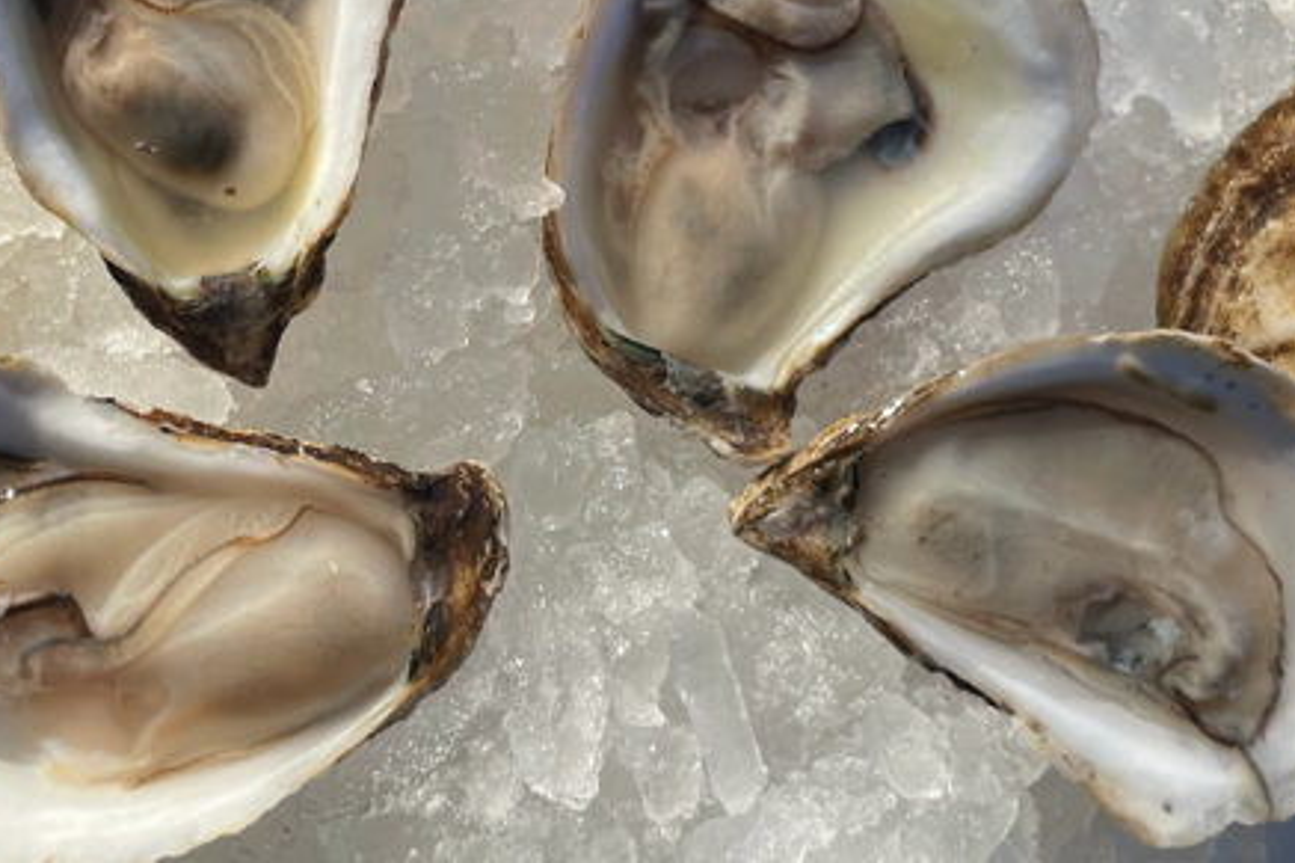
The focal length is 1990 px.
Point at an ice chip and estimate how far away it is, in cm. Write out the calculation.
Pixel: (718, 713)
Edge pixels: (686, 615), (748, 808)
Size in the image = sqrt((748 - 686)**2 + (808 - 615)**2) = 203 px
Actual size ~ 2.2 cm
Distance from the camera = focal length * actual size / size in the image = 1990 * 2.2 / 203 = 21.6 cm
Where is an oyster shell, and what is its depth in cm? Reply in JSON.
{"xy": [1121, 564], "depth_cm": 21.1}
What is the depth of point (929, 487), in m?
0.209
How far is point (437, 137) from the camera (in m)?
0.235
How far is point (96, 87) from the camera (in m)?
0.214
